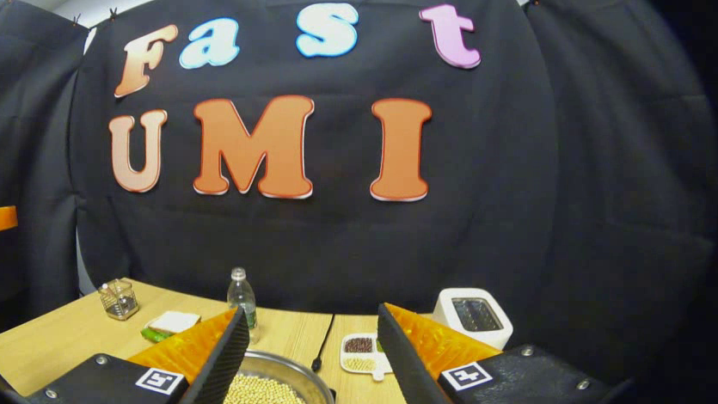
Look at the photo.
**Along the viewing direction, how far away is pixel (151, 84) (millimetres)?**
About 590 millimetres.

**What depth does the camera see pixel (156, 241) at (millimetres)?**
About 687 millimetres.

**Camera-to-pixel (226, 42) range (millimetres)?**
About 579 millimetres.

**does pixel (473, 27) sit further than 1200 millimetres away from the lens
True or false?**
False.

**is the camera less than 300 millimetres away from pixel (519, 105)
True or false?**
False.

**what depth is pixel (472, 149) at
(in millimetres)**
About 652 millimetres.

